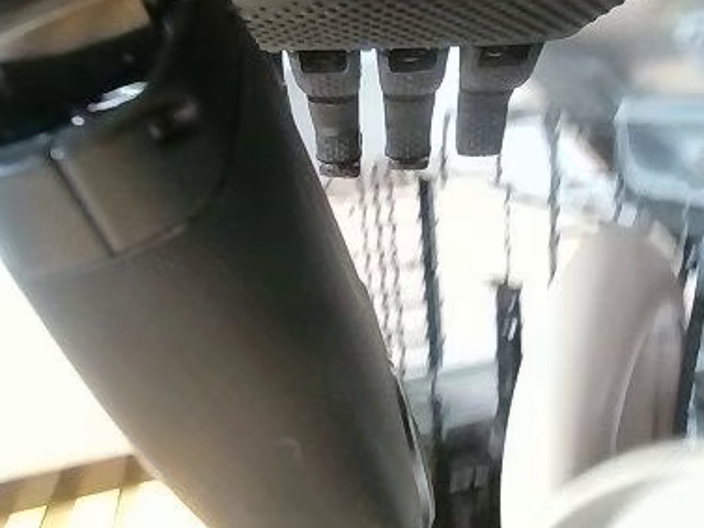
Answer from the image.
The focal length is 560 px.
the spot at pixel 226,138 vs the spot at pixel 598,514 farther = spot at pixel 598,514
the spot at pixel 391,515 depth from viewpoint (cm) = 8.8
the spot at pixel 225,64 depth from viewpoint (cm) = 5.6
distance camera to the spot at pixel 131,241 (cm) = 5.5
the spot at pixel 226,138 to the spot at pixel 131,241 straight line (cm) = 1.4
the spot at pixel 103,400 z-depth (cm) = 6.8
